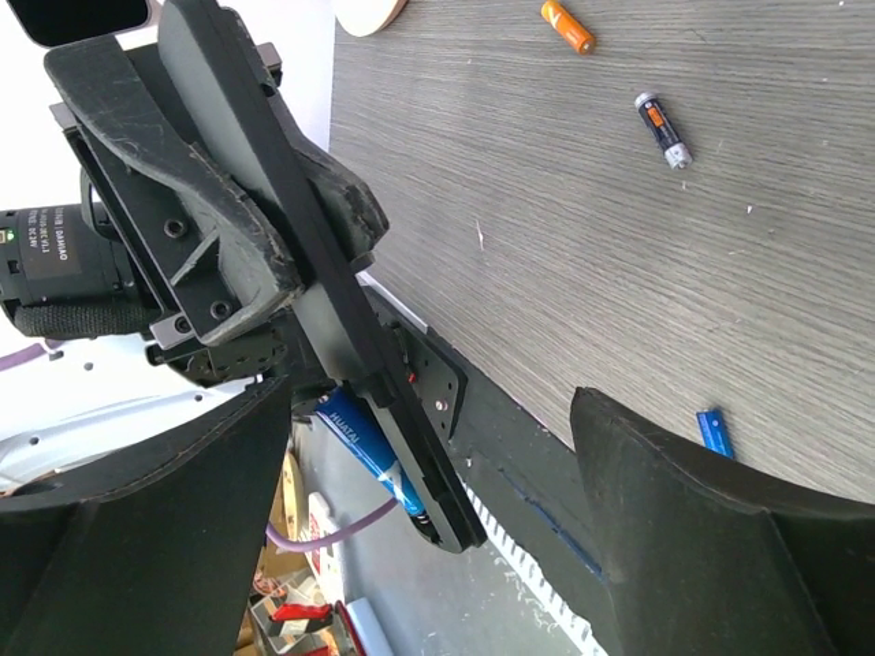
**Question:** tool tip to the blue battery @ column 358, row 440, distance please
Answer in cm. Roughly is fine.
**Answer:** The distance from the fingertips to the blue battery @ column 358, row 440 is 2 centimeters.

